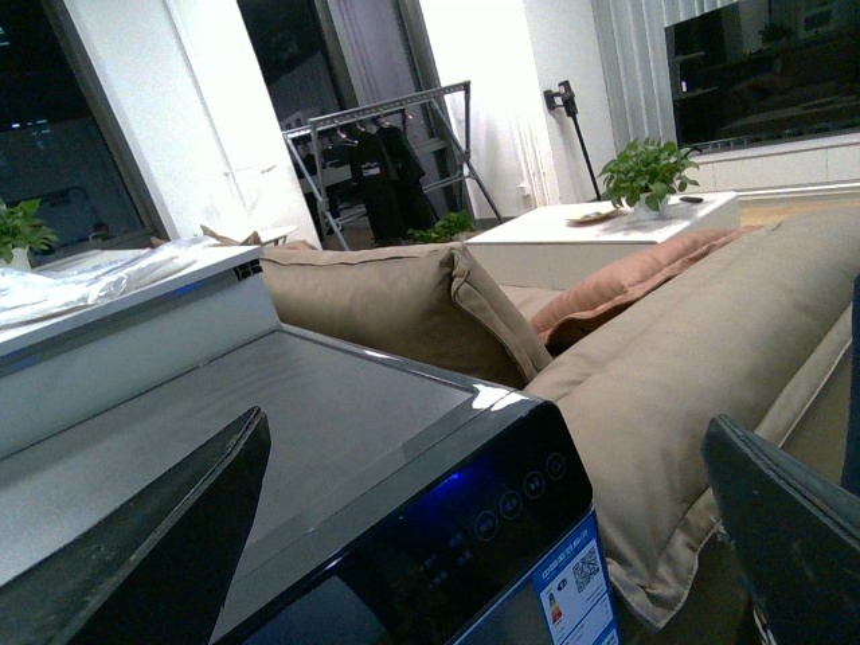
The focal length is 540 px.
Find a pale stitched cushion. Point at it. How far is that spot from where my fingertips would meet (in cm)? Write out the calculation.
Where the fingertips would meet: pixel (483, 427), depth ≈ 10.2 cm
Pale stitched cushion: pixel (742, 336), depth ≈ 68.4 cm
Ahead = object depth - fingertip depth = 68.4 - 10.2 = 58.2 cm
Right of the fingertips ≈ 39.2 cm
Down from the fingertips ≈ -1.0 cm
Distance = √(ahead² + right² + down²) = √(58.2² + 39.2² + (-1.0)²) = 70.2 cm
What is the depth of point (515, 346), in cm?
78.2
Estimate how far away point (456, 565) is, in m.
0.324
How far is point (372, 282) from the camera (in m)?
0.862
